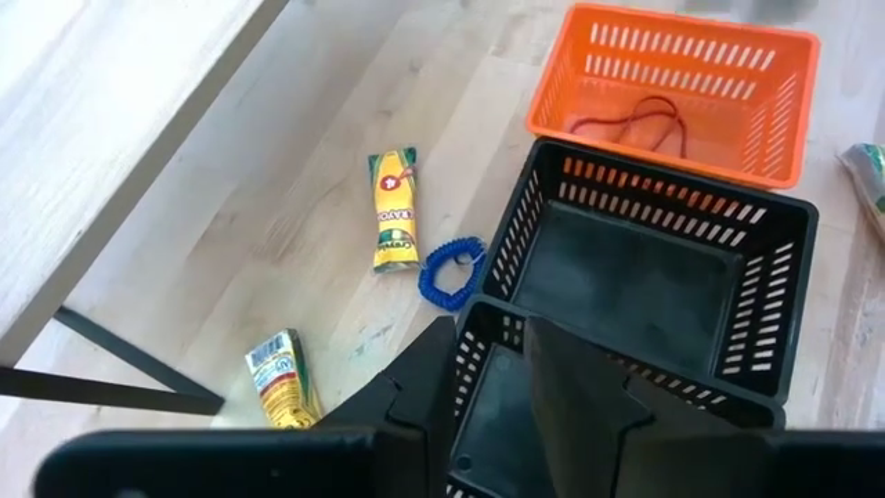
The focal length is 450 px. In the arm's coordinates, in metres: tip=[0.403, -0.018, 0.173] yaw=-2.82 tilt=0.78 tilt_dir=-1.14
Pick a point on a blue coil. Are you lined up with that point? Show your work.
Blue coil: pixel (468, 246)
Spot straight below the gripper: (493, 405)
Offset right in the image ≈ -0.013 m
Offset up in the image ≈ 0.104 m
Image right, in the arm's axes = (cos(yaw), sin(yaw)) = (cos(-2.82), sin(-2.82)) = (-0.949, -0.316)
Image up, in the arm's axes = (-sin(yaw), cos(yaw)) = (0.316, -0.949)
Move = offset right × image right + offset up × image up = -0.013 × (-0.949, -0.316) + 0.104 × (0.316, -0.949) = (0.045, -0.095) m
Target = tip + move = (0.403, -0.018) + (0.045, -0.095) = (0.448, -0.113) m
Length of the move = √(0.045² + (-0.095)²) = 0.105 m
Lined up (within 0.02 m)? 0.105 ≥ 0.02, so no
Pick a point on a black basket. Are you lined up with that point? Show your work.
Black basket: pixel (653, 255)
Spot straight below the gripper: (493, 405)
Offset right in the image ≈ 0.108 m
Offset up in the image ≈ 0.092 m
Image right, in the arm's axes = (cos(yaw), sin(yaw)) = (cos(-2.82), sin(-2.82)) = (-0.949, -0.316)
Image up, in the arm's axes = (-sin(yaw), cos(yaw)) = (0.316, -0.949)
Move = offset right × image right + offset up × image up = 0.108 × (-0.949, -0.316) + 0.092 × (0.316, -0.949) = (-0.073, -0.121) m
Target = tip + move = (0.403, -0.018) + (-0.073, -0.121) = (0.330, -0.139) m
Length of the move = √((-0.073)² + (-0.121)²) = 0.141 m
Lined up (within 0.02 m)? 0.141 ≥ 0.02, so no
